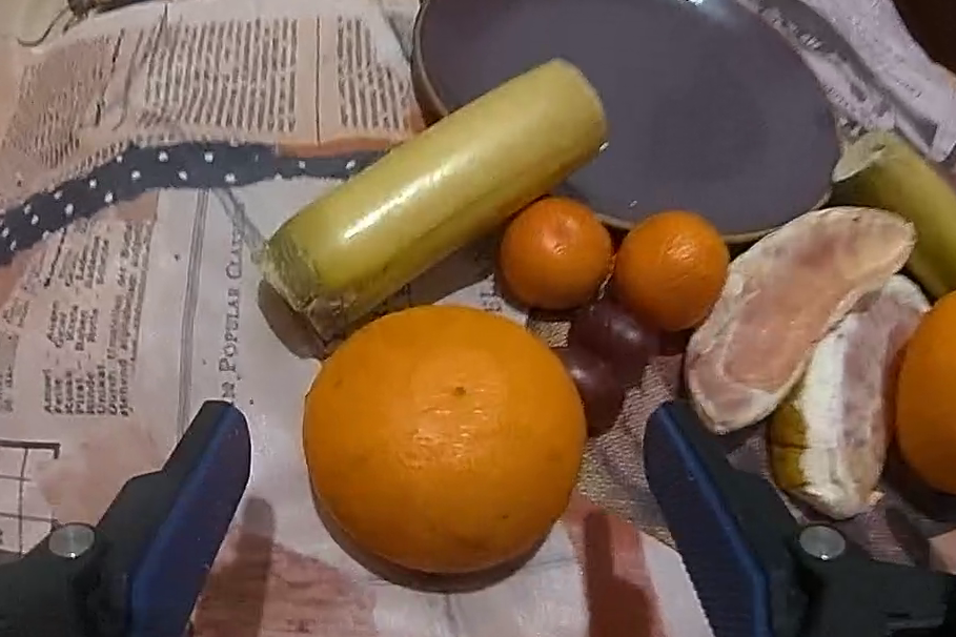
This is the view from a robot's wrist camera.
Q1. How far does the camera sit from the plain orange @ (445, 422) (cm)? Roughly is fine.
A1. It's 12 centimeters away.

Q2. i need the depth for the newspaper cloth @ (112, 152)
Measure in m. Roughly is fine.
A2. Close to 0.21 meters.

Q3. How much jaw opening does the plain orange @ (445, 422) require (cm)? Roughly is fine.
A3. That'd be about 6 centimeters.

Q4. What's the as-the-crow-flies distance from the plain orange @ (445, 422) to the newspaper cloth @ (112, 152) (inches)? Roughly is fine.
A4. Looks like 6 inches.

